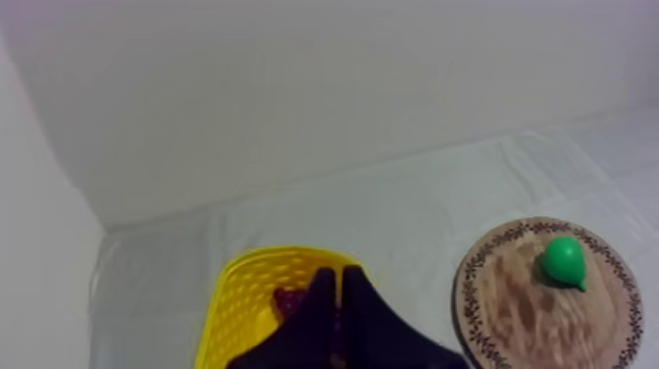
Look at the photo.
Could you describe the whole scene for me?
A pale surface, apparently covered in a light sheet, sits against plain off-white walls. Near the bottom, a dark gripper hangs over a yellow container with a dark reddish item inside. Off to the right, a bright green rounded object with a small pointed tip lies on a round, wood-look board with a decorated border.
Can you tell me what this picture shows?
A dark gripper reaches over a yellow basket holding something dark red, with a green object resting on a round patterned board to the right, all on a pale surface.
distance from camera to the surface at <72, 123>, in cm? No need to be exact. Say it as you would aloud.
Fifty-one centimetres.
What's the range from the camera to the pale wall located at <294, 98>, in cm? No need to be exact. Say it as you would aloud.
Sixty centimetres.
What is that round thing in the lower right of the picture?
It's a round brown board or plate with a dark leafy pattern around its rim.
How far from the camera would you say the surface at <504, 38> is, in cm? No need to be exact. Say it as you would aloud.
Sixty-one centimetres.
